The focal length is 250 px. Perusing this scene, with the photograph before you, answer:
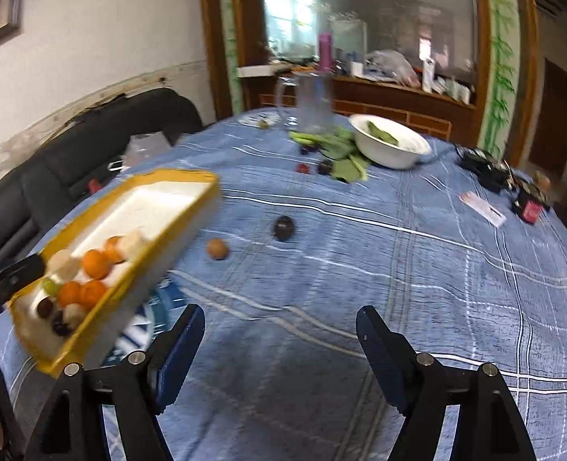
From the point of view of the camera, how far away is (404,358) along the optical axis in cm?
6.9

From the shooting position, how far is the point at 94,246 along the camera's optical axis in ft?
0.893

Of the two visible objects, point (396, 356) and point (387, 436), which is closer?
point (396, 356)

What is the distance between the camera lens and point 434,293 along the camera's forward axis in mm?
198

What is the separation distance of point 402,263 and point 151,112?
133.0 cm

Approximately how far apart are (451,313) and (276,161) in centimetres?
35.2

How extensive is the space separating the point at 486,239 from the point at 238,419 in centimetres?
34.4

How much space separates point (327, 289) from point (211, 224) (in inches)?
6.43

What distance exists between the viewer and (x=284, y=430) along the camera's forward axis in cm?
12.4

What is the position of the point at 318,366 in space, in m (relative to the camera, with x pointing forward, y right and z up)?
(0.161, 0.026, -0.100)

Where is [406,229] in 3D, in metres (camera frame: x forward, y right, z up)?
(0.268, 0.146, 0.002)

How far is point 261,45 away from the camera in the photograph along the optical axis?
3.848 feet

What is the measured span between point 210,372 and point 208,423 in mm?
40

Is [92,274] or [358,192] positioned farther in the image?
[358,192]

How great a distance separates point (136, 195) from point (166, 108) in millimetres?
1049

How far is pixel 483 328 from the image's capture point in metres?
0.159

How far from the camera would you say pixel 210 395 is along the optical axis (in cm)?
14.1

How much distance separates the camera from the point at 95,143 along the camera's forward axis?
835mm

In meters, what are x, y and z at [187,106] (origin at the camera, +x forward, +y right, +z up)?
(1.236, -0.554, 0.732)

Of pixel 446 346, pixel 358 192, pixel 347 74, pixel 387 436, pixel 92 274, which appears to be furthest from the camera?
pixel 347 74

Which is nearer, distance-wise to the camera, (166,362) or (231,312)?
(166,362)

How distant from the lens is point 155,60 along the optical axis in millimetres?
1112

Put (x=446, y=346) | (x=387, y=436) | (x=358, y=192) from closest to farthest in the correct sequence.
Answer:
(x=387, y=436)
(x=446, y=346)
(x=358, y=192)
